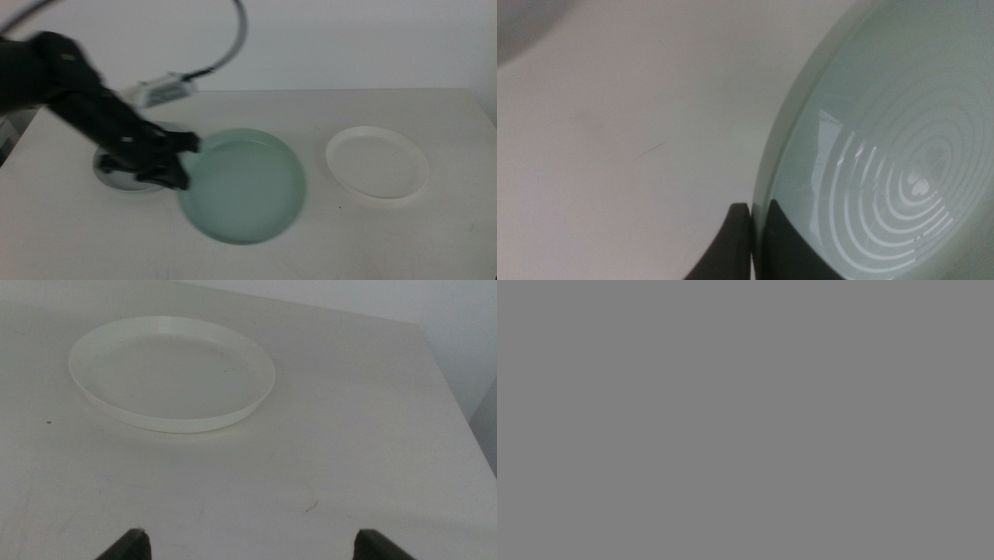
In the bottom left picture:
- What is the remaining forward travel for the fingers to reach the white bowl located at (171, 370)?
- roughly 12.1 inches
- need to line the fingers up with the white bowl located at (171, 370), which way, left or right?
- left
